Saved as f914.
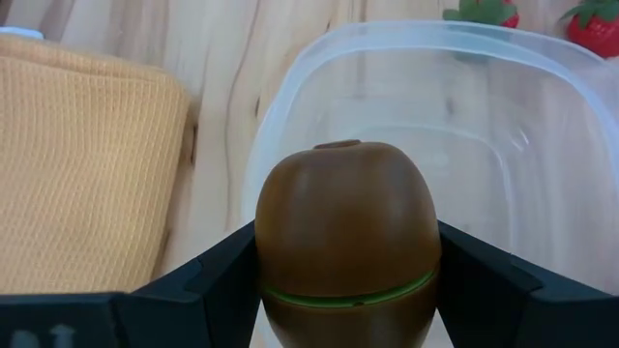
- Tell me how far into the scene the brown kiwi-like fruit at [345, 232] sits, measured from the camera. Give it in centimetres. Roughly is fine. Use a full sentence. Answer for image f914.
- The brown kiwi-like fruit at [345, 232] appears at a camera distance of 7 centimetres.
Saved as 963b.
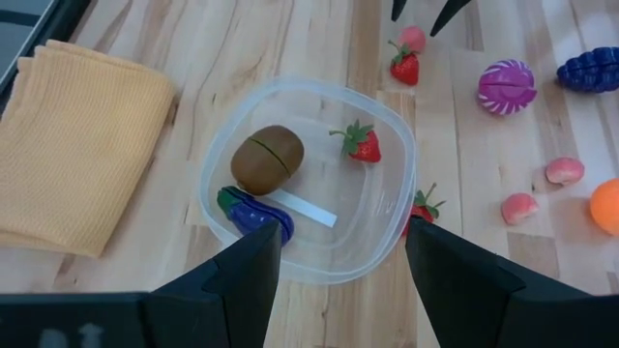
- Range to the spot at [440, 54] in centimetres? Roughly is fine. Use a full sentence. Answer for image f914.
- The photo places the spot at [440, 54] at a depth of 20 centimetres.
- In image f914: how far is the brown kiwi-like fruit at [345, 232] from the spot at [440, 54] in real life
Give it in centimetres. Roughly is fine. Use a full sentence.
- Between the spot at [440, 54] and the brown kiwi-like fruit at [345, 232], the distance is 17 centimetres.
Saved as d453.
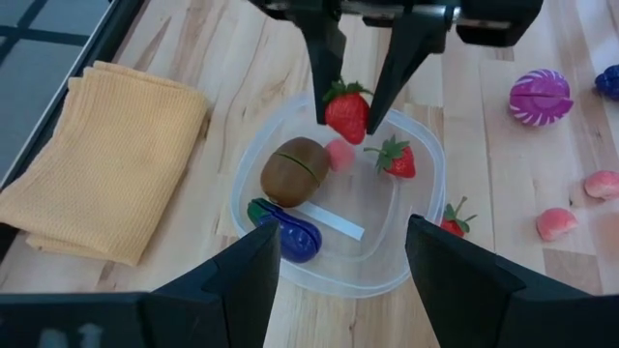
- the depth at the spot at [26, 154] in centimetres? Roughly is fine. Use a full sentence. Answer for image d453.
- The distance from the camera to the spot at [26, 154] is 31 centimetres.
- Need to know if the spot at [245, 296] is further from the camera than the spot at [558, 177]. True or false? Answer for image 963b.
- false
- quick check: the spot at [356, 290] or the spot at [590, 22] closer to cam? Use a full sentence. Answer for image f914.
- Comparing how far the spot at [356, 290] and the spot at [590, 22] are from the camera, the nearer is the spot at [356, 290].
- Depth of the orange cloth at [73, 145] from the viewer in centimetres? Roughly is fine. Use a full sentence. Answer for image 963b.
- The z-distance from the camera to the orange cloth at [73, 145] is 28 centimetres.
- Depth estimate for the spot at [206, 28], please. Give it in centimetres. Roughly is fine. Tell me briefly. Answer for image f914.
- The scene depth at the spot at [206, 28] is 20 centimetres.
